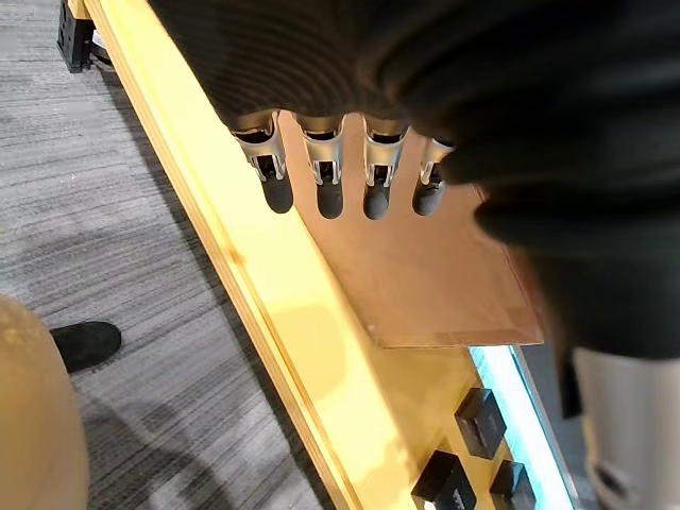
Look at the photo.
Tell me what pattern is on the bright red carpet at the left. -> The floor covering at the left is grey rather than red, and it has a streaked pattern.
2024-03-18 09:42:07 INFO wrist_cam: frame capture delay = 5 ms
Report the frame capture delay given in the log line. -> The frame capture delay is 5 ms.
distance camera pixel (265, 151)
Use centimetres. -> 12
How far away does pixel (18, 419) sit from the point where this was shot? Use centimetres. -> 12
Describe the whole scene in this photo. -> A robotic hand with black and metallic fingers reaches over a flat brown panel resting on a yellowish surface. Several dark block-shaped objects sit near the bottom, beside a bright pale-blue strip. On the left, grey streaked flooring lies beyond the edge of the surface, with a rounded tan object in the lower corner.
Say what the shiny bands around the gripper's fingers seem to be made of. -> Silvery metal
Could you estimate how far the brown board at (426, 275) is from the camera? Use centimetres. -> 42
